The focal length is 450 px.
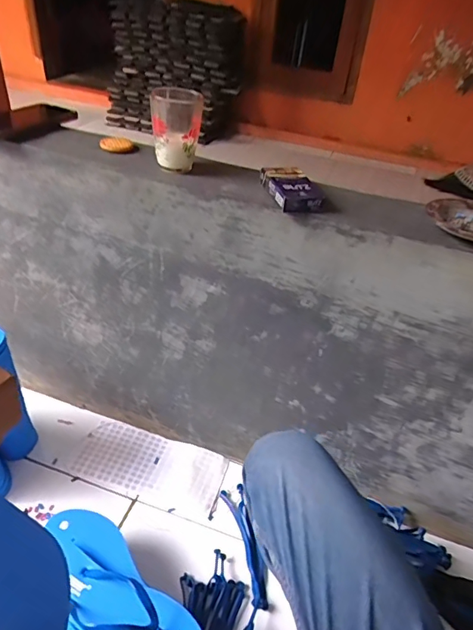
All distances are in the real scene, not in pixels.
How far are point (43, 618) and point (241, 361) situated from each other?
1.543 ft

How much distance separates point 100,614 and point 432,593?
0.48 meters

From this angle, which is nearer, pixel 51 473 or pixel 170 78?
pixel 51 473

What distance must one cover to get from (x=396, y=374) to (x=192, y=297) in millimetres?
310

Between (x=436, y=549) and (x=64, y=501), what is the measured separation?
2.018 feet

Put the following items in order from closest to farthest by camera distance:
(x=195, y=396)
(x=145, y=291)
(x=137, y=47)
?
(x=145, y=291)
(x=195, y=396)
(x=137, y=47)

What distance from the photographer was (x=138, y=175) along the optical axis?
0.59m

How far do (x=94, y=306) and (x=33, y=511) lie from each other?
35.6cm

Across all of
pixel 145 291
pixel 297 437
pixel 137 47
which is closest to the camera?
pixel 297 437

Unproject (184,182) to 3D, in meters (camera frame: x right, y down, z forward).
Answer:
(-0.067, -0.170, 0.581)

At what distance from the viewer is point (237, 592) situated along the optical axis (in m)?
0.68

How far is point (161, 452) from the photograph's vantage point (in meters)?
0.85

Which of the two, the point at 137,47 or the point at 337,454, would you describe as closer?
the point at 337,454

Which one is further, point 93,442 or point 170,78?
point 170,78

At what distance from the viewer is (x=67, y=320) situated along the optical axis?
31.39 inches

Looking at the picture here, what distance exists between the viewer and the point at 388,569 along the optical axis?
17.82 inches

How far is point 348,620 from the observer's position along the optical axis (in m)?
0.43

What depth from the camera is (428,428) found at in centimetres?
65.7

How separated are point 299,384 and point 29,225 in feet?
1.60

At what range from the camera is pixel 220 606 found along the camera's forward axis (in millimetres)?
658

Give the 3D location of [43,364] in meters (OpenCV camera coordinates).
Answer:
(-0.376, 0.096, 0.885)

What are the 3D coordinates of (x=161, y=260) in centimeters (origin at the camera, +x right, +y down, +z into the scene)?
(-10.9, -7.9, 65.6)

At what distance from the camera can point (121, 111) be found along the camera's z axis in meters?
1.98
